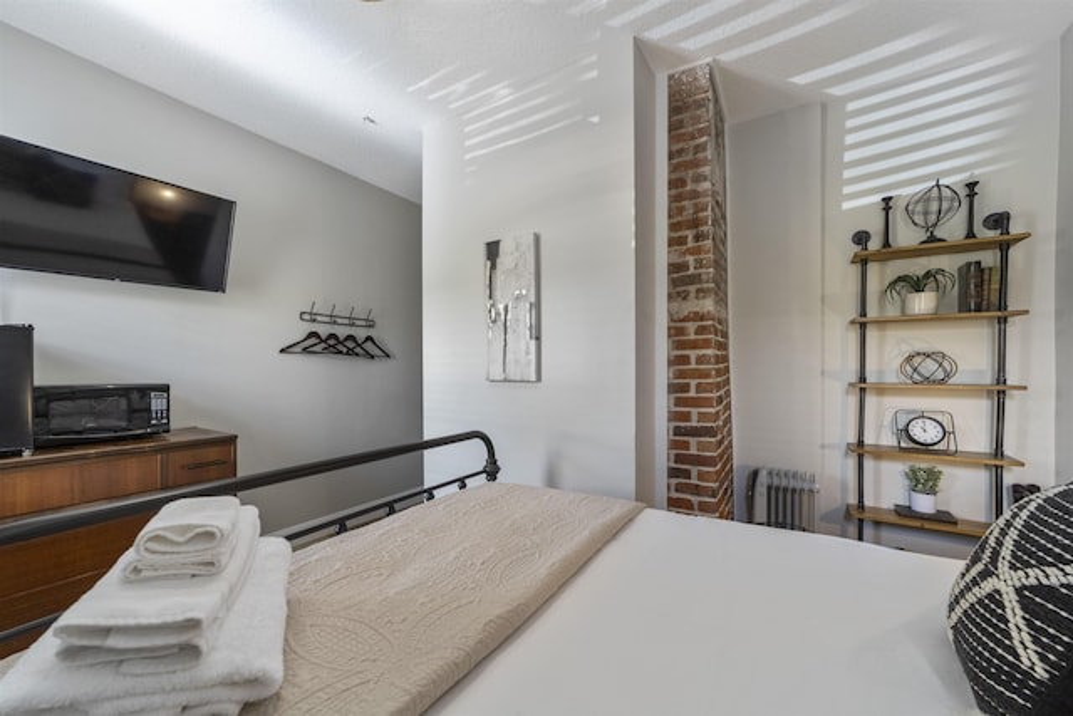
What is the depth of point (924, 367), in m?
2.21
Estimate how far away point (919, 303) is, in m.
2.12
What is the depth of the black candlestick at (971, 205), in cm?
209.7
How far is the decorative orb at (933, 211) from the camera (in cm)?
220.7
